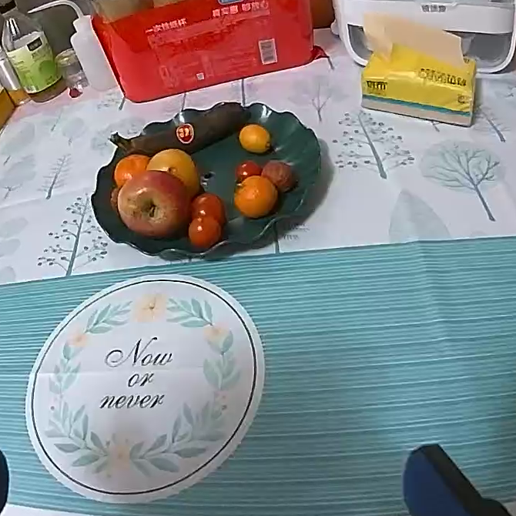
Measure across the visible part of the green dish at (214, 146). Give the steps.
Physical size ~ 23.9 cm
Edge pixels: (91, 201), (321, 162)
Size in the image = sqrt((321 - 91)**2 + (201 - 162)**2) = 233 px
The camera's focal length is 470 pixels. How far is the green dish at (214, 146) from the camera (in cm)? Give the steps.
Distance = focal length * physical size / size in the image = 470 * 23.9 / 233 = 48.2 cm
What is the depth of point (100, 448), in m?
0.342
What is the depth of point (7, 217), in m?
0.549
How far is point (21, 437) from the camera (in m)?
0.362
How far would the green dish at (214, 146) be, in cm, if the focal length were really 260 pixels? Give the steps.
Distance = focal length * physical size / size in the image = 260 * 23.9 / 233 = 26.7 cm
